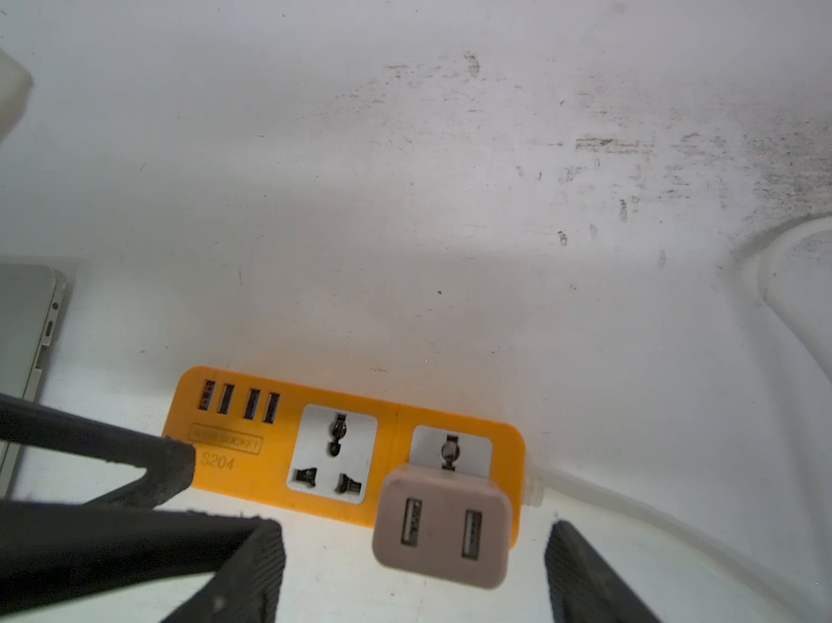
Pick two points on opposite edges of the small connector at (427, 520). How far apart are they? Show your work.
Actual size ≈ 4.0 cm
Opposite edges: (378, 511), (509, 537)
Size in pixels = √((509 − 378)² + (537 − 511)²) = 134 px
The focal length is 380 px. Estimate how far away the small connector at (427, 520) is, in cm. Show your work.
Distance from the camera = focal length × actual size / size in pixels = 380 × 4.0 / 134 = 11.3 cm
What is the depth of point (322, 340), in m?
0.21
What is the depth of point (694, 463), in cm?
18.6
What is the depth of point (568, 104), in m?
0.24
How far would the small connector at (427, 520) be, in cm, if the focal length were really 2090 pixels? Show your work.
Distance from the camera = focal length × actual size / size in pixels = 2090 × 4.0 / 134 = 62.4 cm
